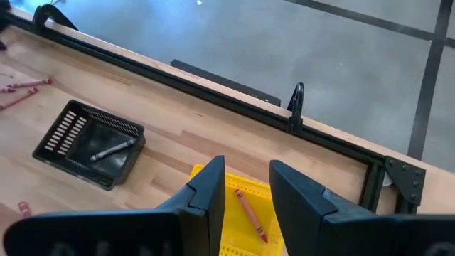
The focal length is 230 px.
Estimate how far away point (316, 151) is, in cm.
40.7
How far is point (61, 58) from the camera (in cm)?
50.4
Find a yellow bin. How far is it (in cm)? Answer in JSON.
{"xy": [242, 242], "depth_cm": 36.0}
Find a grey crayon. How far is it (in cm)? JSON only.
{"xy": [109, 151], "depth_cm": 41.6}
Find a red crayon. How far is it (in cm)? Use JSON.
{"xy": [239, 194], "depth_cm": 38.2}
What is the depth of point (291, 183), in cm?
8.0
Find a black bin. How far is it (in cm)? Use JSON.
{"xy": [87, 130], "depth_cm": 43.6}
